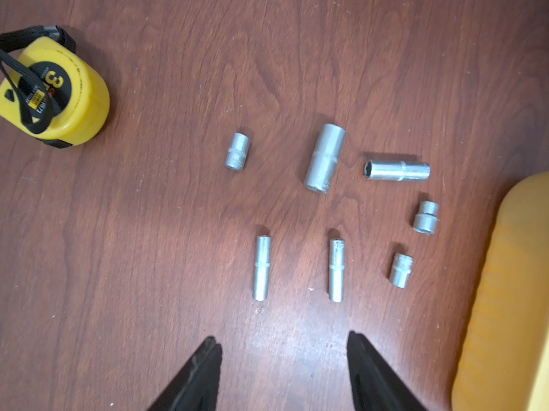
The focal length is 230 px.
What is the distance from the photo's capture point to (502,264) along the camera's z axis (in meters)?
0.165

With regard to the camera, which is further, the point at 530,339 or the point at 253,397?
the point at 253,397

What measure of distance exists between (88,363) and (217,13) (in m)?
0.272

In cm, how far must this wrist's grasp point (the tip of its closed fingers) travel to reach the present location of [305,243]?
9.8

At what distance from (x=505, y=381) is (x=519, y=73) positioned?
22.8 cm

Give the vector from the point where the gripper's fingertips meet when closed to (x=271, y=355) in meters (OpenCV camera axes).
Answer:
(-0.007, 0.063, 0.093)

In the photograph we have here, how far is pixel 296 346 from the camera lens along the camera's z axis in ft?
0.615

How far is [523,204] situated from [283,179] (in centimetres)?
18.1

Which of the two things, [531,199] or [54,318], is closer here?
[531,199]

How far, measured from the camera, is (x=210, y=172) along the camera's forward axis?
184 mm

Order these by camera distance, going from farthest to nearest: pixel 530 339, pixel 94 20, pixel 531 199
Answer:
1. pixel 94 20
2. pixel 531 199
3. pixel 530 339

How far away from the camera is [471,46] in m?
0.188

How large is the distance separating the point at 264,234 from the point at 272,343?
8.4 cm

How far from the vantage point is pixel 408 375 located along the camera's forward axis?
0.190 m

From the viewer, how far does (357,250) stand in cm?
18.8

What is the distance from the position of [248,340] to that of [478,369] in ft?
0.578

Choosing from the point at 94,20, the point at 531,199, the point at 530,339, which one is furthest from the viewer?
the point at 94,20

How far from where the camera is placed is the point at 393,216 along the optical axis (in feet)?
0.618

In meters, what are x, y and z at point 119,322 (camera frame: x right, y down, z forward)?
(-0.119, 0.085, 0.184)

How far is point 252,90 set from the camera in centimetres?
18.4

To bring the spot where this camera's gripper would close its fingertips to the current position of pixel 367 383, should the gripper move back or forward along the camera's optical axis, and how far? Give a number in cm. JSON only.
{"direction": "back", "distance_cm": 2.2}

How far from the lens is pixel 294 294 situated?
0.187m

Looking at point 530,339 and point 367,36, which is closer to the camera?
point 530,339

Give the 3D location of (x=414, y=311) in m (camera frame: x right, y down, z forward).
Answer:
(0.120, 0.085, 0.189)

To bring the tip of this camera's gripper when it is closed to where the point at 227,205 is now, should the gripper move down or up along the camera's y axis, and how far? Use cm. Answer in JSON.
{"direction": "up", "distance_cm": 5.2}

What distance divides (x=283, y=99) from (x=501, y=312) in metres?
0.219

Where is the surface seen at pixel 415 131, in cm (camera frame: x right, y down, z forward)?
(11.8, -5.8, 18.8)
